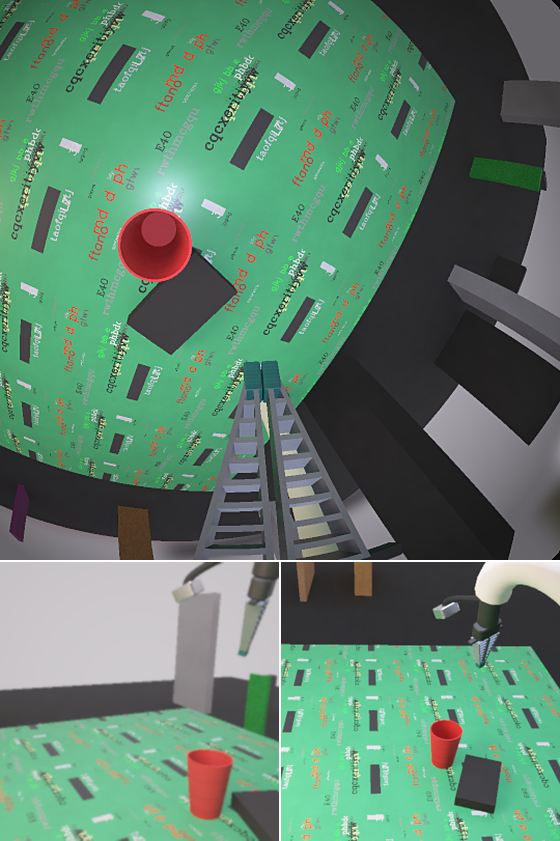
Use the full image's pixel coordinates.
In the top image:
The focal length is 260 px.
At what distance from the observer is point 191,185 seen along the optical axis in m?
0.336

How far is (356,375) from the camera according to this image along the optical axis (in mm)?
1358

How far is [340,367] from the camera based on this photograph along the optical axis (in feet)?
4.408

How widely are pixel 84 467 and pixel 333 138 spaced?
1011 mm

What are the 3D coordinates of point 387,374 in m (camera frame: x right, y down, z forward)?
(0.910, 0.767, 1.934)

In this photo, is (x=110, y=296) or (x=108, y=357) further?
(x=108, y=357)

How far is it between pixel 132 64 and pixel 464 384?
9.708 ft

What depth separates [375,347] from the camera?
170.5 centimetres

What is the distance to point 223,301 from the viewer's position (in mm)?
391

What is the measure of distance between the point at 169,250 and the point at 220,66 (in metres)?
0.287

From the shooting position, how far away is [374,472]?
0.846 metres

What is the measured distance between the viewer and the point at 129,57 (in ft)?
0.730

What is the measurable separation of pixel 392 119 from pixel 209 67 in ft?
1.193

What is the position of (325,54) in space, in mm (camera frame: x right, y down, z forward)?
(95, -392, 328)

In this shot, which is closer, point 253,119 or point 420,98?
point 253,119

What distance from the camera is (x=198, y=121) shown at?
0.997 feet

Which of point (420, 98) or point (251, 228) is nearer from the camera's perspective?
point (251, 228)
